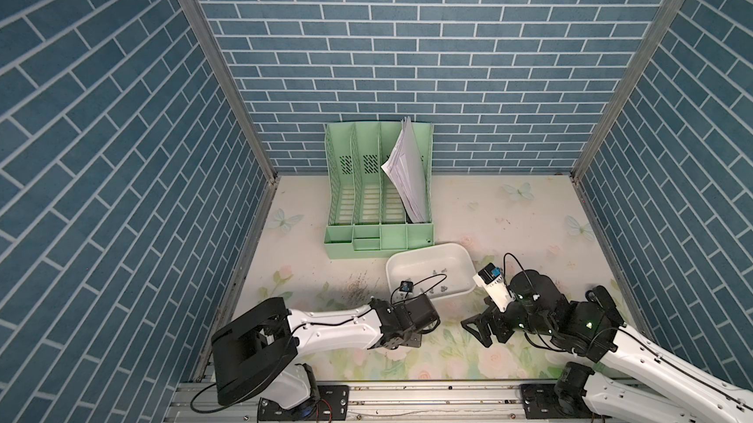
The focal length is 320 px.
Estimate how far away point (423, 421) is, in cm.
73.3
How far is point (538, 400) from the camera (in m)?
0.751
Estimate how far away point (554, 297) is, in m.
0.556
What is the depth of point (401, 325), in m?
0.649
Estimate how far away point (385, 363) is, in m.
0.810
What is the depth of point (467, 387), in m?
0.787
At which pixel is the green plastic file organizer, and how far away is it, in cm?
(366, 215), 110.4 cm
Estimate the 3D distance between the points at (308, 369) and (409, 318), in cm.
24.0
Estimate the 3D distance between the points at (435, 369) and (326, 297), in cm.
35.5
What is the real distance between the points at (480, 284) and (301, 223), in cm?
66.5
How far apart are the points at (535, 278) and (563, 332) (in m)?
0.095
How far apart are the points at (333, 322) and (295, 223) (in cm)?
63.9
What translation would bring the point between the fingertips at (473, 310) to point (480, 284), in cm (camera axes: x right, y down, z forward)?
0.2, -7.8, -6.9
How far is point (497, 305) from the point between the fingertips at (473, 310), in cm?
10.6
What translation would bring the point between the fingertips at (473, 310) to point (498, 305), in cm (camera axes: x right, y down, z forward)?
3.4, -4.2, -9.2
